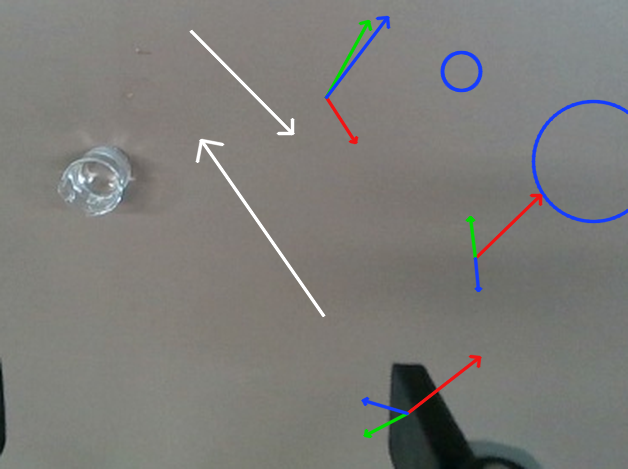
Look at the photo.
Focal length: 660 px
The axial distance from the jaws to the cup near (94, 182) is 0.425m.
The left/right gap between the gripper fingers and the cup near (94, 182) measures 0.120m to the left.
